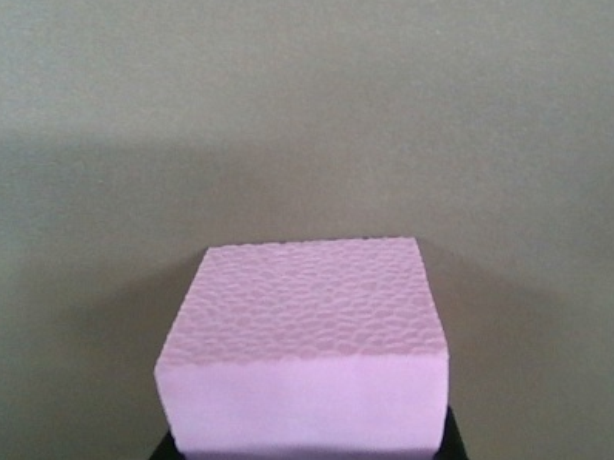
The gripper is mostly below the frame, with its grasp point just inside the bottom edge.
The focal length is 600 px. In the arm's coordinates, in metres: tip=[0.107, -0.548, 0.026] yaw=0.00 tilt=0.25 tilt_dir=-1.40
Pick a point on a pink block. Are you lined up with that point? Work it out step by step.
Pink block: at (301, 366)
Spot straight below the gripper: (319, 452)
Gap right in the image ≈ -0.001 m
Gap up in the image ≈ 0.045 m
Image right, in the arm's axes = (cos(yaw), sin(yaw)) = (cos(0.00), sin(0.00)) = (1.000, 0.000)
Image up, in the arm's axes = (-sin(yaw), cos(yaw)) = (0.000, 1.000)
Move = gap right × image right + gap up × image up = -0.001 × (1.000, 0.000) + 0.045 × (0.000, 1.000) = (-0.001, 0.045) m
Target = tip + move = (0.107, -0.548) + (-0.001, 0.045) = (0.106, -0.503) m
Length of the move = √((-0.001)² + 0.045²) = 0.045 m
Lined up (within 0.02 m)? 0.045 ≥ 0.02, so no
